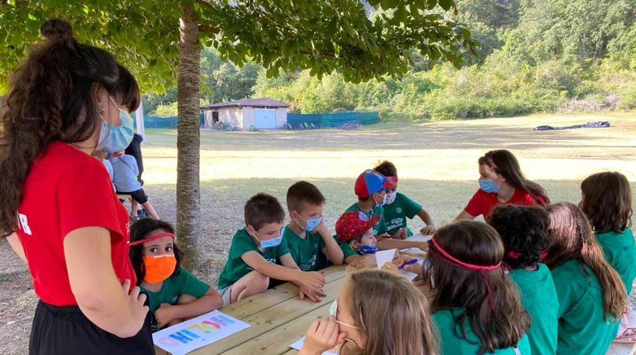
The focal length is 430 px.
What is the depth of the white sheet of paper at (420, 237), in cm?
383.4
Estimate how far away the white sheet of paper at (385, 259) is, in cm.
271.6
